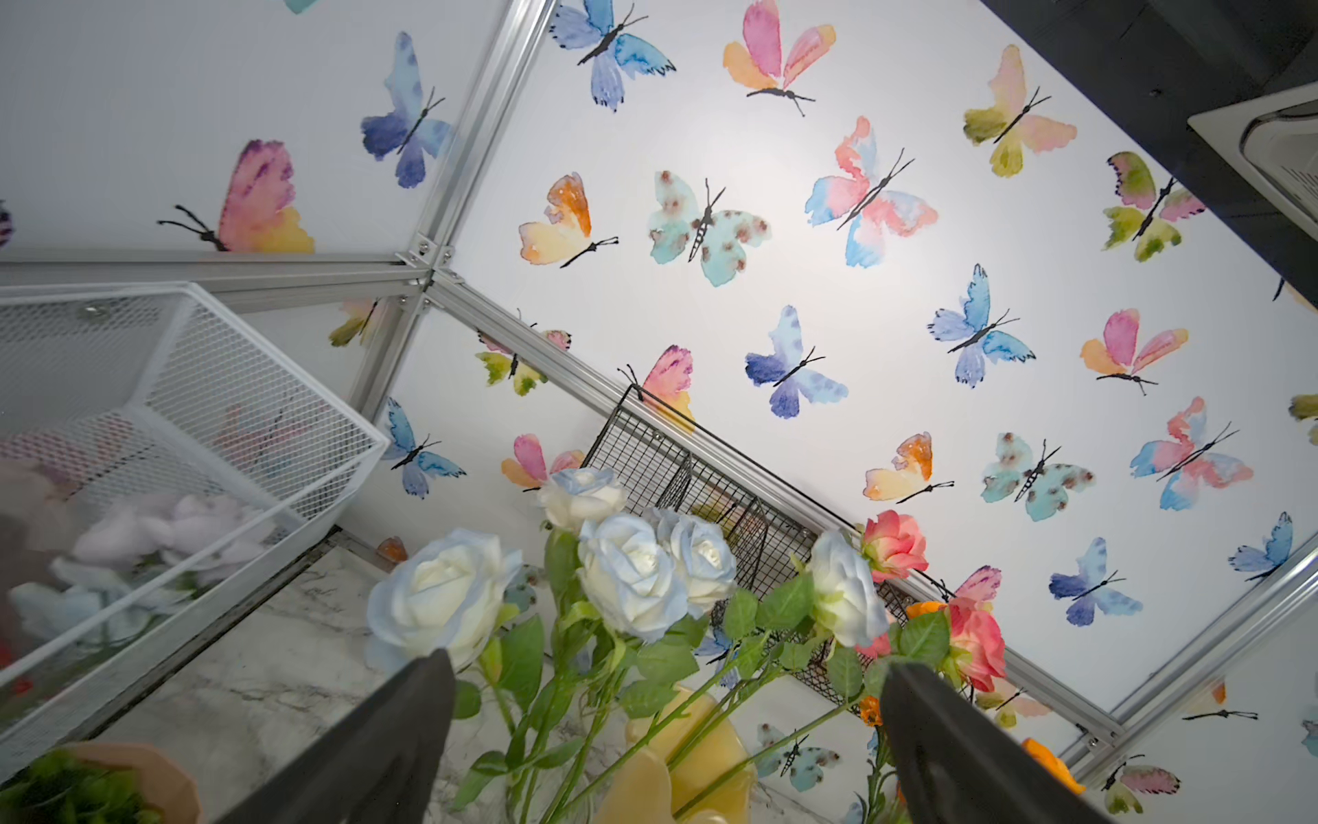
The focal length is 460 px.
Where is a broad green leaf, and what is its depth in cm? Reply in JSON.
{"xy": [738, 616], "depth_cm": 38.0}
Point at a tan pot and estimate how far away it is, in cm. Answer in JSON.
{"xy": [167, 785], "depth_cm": 31.9}
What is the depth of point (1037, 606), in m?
0.696
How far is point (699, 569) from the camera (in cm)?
34.5
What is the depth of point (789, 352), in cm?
59.6
